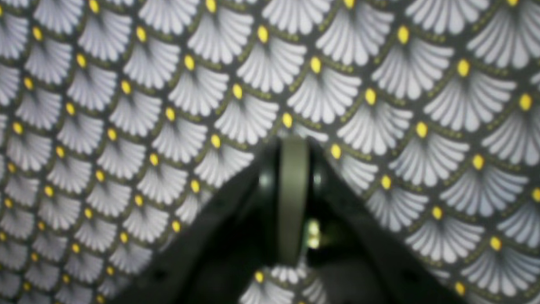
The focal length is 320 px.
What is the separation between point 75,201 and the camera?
0.20m

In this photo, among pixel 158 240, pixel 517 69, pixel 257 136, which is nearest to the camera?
pixel 517 69

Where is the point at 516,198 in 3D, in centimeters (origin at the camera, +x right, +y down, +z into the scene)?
(10.4, 1.9, 12.6)

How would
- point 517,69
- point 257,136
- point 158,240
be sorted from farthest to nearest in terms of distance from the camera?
point 158,240 > point 257,136 > point 517,69

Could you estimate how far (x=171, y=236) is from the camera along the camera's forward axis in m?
0.18

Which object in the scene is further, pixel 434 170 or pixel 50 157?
pixel 50 157

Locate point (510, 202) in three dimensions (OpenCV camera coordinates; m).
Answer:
(0.102, 0.021, 0.126)

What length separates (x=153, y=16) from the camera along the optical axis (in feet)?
0.51

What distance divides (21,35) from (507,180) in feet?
0.82

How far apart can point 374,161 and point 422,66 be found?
0.142ft

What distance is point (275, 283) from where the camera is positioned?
168 mm

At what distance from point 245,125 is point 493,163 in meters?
0.11

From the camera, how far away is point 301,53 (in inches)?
5.51

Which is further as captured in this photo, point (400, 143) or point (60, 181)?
point (60, 181)

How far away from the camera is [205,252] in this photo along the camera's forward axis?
0.07 m

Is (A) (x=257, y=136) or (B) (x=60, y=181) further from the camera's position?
(B) (x=60, y=181)

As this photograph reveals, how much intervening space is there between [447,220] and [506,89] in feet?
0.19

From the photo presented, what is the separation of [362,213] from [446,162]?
0.07 m

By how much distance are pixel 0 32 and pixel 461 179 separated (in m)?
0.25

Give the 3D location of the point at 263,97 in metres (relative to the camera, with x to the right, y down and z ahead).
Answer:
(-0.003, -0.025, 0.149)

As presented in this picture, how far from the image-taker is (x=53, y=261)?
212mm

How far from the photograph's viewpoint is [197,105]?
16.0cm

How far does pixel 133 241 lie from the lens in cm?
19.1
